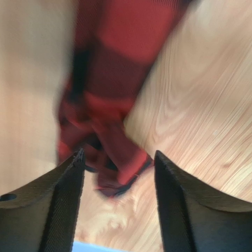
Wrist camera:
Q1. Quick sanity check: is the blurred cloth near 111,157 closer than 0.09 m to the end effector tips? True or false?
A1. True.

